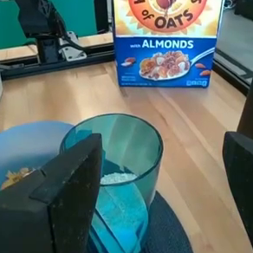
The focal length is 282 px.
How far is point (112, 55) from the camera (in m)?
0.72
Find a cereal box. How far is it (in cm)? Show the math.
Position in the image: (170, 16)
Edges: (114, 16), (220, 16)
Span in the image = 220 - 114 = 106 px
Real span: about 19.8 cm
Depth = focal length * real span / span in the image = 282 * 19.8 / 106 = 52.7 cm
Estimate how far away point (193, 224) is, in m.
0.35
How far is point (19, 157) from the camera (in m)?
0.41
